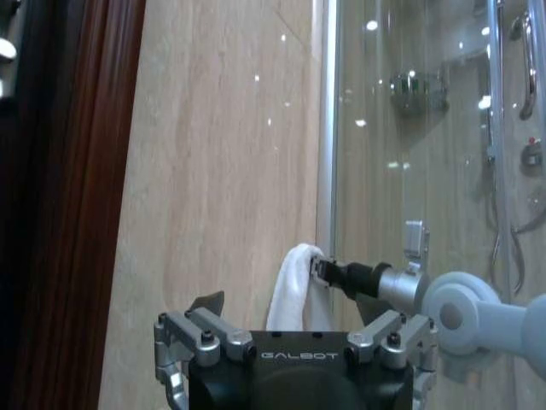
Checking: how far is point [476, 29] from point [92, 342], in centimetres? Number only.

82.3

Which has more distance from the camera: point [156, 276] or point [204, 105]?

point [204, 105]

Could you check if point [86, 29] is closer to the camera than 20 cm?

Nope.

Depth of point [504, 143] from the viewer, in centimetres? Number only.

55.3

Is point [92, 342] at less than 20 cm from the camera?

Nope.

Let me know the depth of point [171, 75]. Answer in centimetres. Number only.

42.8

